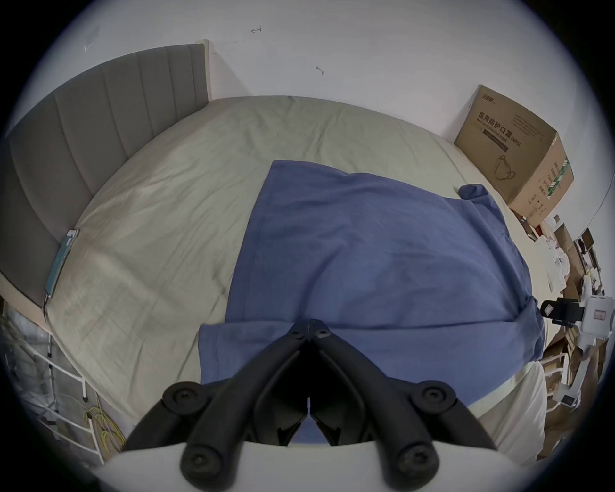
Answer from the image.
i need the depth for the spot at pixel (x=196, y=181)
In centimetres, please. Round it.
27

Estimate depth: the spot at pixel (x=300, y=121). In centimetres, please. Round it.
46

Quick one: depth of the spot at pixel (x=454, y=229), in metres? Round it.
0.27

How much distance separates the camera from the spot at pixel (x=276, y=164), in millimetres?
306

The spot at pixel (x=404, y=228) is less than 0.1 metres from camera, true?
no

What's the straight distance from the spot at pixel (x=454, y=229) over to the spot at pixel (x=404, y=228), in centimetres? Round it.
13

